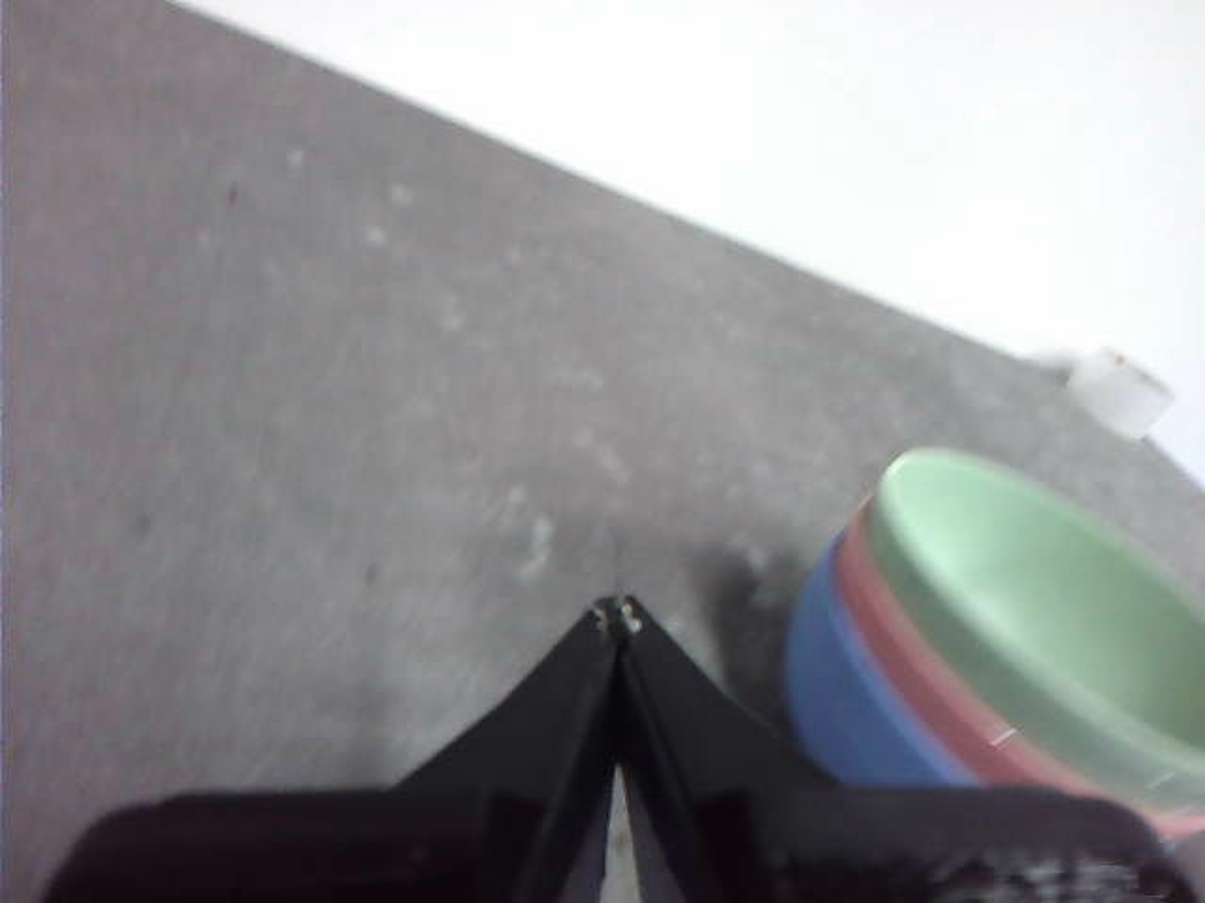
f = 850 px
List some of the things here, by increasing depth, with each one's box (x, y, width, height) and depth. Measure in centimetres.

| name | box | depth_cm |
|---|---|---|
| pink bowl | [838, 502, 367, 335] | 24.7 |
| blue bowl | [785, 536, 194, 250] | 28.4 |
| green bowl | [868, 450, 337, 363] | 36.3 |

